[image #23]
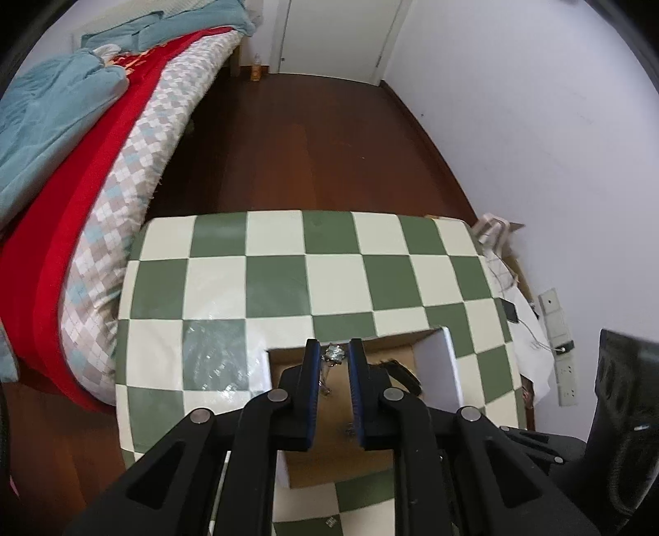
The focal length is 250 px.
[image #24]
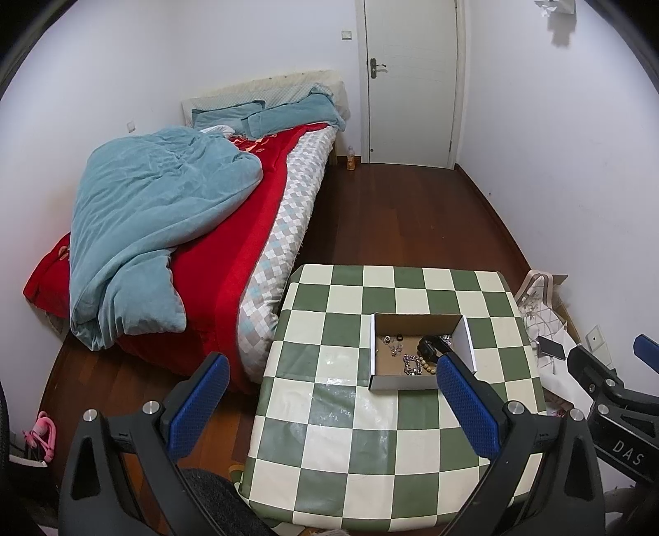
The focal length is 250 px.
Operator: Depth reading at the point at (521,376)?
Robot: 38.8 centimetres
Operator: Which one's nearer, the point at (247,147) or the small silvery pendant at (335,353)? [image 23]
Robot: The small silvery pendant at (335,353)
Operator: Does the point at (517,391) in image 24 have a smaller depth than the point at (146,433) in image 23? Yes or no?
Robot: No
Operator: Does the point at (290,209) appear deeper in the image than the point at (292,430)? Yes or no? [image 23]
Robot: Yes
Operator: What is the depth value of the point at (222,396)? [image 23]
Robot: 22.7 centimetres
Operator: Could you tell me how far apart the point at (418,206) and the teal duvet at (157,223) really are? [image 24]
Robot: 160.7 centimetres
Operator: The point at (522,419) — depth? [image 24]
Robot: 5.2 centimetres
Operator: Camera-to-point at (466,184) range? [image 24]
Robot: 194.7 centimetres
